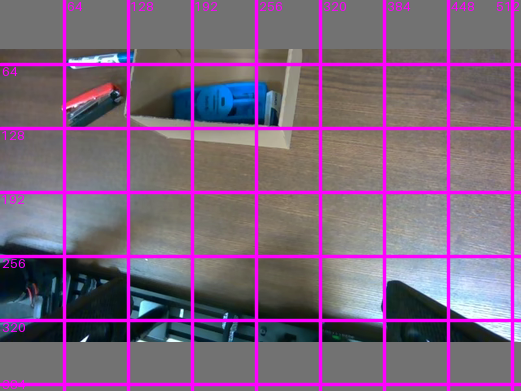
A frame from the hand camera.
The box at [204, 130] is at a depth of 34.0 cm.
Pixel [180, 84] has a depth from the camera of 41.6 cm.
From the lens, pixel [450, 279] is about 32.5 cm away.
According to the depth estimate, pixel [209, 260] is 39.0 cm from the camera.
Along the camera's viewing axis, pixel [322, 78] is 37.0 cm out.
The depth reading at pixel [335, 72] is 36.7 cm.
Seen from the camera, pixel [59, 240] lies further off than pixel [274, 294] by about 7.7 cm.
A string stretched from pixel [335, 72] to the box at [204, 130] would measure 20.1 cm.
